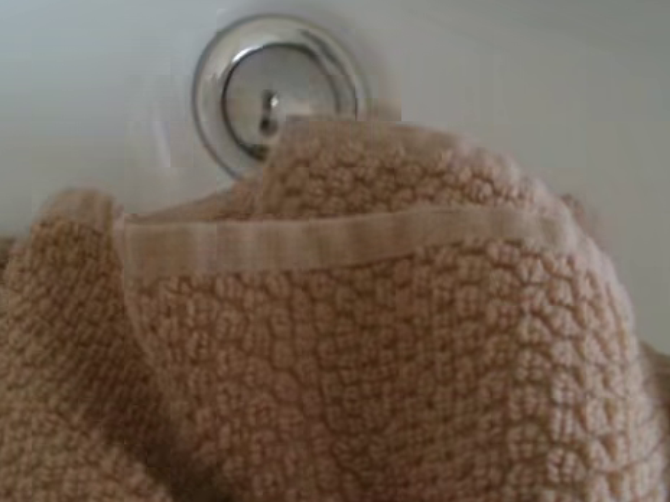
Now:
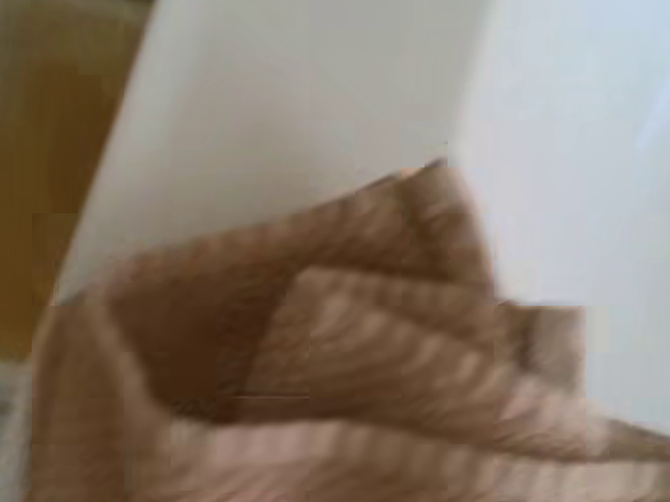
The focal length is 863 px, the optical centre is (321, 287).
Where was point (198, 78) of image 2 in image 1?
out of view
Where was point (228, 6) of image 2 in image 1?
out of view
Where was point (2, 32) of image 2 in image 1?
out of view
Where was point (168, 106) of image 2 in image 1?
out of view
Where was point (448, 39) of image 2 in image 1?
out of view
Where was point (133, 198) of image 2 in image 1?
out of view
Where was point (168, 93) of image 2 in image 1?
out of view
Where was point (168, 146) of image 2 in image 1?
out of view
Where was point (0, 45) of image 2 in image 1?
out of view
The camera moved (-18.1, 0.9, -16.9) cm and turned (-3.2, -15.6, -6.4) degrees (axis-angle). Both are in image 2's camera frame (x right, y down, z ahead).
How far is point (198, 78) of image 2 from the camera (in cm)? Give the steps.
In image 1: out of view, so can't triangulate
Estimated depth ≈ 26.7 cm
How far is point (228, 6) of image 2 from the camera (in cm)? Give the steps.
In image 1: out of view, so can't triangulate
Estimated depth ≈ 26.7 cm
